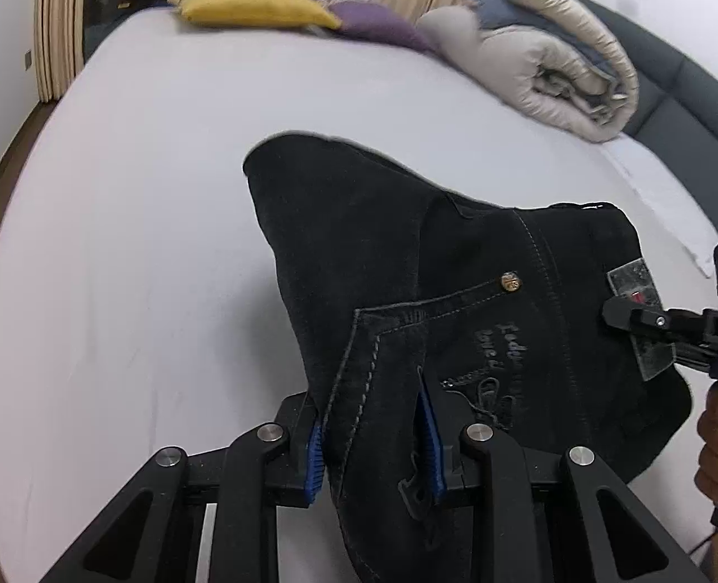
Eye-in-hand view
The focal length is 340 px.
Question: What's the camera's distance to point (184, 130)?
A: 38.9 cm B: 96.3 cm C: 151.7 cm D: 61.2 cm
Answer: A

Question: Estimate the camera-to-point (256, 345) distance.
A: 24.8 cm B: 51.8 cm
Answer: A

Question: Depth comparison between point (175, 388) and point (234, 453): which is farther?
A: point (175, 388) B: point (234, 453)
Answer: A

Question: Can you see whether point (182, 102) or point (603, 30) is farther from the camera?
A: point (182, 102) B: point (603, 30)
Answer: B

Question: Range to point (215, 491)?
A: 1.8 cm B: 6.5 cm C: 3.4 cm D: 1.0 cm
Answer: B

